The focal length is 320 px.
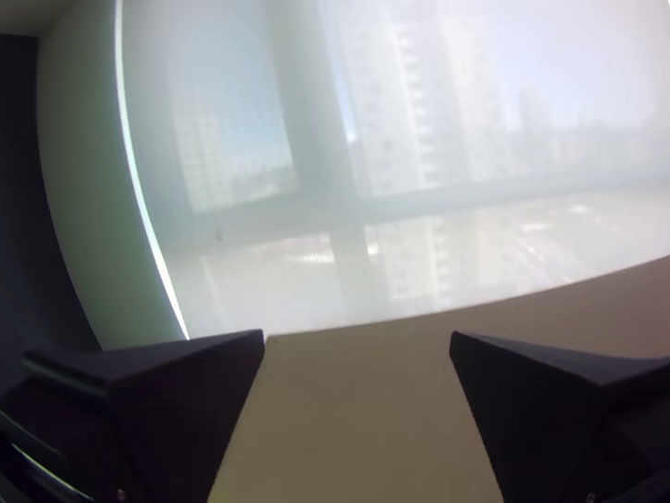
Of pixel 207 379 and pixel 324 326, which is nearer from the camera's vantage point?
pixel 207 379

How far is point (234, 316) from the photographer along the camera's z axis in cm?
89.7

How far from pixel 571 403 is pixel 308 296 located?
0.811 meters

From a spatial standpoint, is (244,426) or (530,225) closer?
(244,426)

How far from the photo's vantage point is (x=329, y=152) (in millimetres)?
715

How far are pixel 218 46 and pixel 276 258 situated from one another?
0.578 meters

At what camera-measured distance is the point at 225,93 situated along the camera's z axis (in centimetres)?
68.9

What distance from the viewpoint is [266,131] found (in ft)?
2.339

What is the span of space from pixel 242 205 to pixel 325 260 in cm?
25.2

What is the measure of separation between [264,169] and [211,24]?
430 millimetres

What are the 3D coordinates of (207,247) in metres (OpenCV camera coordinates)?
(-0.352, -0.012, 0.834)

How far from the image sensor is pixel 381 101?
26.11 inches

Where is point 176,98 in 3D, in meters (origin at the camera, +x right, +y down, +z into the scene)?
(-0.424, -0.403, 0.704)

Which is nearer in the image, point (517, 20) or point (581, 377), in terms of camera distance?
point (581, 377)

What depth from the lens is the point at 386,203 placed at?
742mm

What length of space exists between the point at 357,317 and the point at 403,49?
683 mm

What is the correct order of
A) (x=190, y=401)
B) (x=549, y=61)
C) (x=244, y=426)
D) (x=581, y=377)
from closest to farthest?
(x=581, y=377) < (x=190, y=401) < (x=244, y=426) < (x=549, y=61)

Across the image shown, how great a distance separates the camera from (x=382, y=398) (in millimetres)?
411

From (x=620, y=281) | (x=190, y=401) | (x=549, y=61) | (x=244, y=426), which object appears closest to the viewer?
(x=190, y=401)

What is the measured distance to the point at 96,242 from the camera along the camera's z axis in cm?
90.5

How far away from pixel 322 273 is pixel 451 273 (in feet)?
1.086

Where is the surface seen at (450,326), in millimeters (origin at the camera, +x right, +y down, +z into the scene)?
(206, 134, 537)

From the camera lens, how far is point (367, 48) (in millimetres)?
626
